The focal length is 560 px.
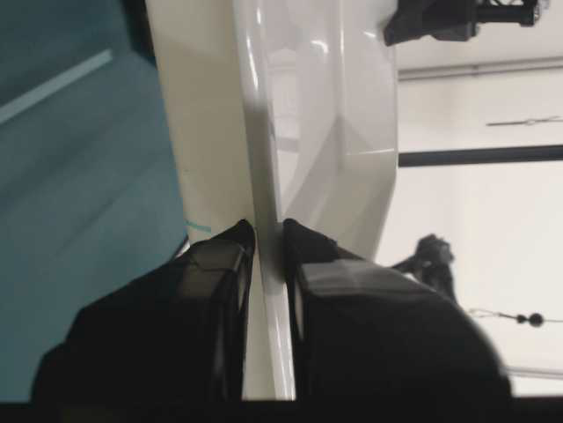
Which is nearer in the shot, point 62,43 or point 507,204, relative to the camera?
point 62,43

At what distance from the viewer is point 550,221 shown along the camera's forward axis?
1.422m

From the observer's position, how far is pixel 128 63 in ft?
2.129

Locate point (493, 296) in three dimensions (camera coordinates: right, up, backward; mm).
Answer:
(616, -245, -1548)

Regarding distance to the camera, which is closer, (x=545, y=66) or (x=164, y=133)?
(x=164, y=133)

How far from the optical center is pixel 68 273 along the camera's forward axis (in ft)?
1.839

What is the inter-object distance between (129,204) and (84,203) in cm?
8.2

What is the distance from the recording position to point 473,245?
58.60 inches

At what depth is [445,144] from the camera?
1.384m

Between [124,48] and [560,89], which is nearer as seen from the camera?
[124,48]

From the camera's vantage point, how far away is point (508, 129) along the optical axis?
1.342 meters

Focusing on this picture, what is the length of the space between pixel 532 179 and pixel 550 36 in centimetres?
34.5

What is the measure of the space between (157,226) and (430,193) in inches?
36.77

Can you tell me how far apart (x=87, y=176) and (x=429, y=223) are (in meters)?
1.099

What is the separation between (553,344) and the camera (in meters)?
1.599

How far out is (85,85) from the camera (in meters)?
0.579

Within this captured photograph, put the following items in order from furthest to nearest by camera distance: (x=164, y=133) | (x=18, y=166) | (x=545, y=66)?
1. (x=545, y=66)
2. (x=164, y=133)
3. (x=18, y=166)

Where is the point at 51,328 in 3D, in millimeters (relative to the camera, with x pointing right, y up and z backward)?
(-213, -116, -541)

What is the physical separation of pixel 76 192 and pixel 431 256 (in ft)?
1.772

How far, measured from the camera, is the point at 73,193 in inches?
22.21

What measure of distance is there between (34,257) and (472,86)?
1.117 m

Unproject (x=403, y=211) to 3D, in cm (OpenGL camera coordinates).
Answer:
(35.3, -1.1, -149.2)

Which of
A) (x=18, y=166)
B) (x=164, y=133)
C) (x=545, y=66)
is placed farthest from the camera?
(x=545, y=66)
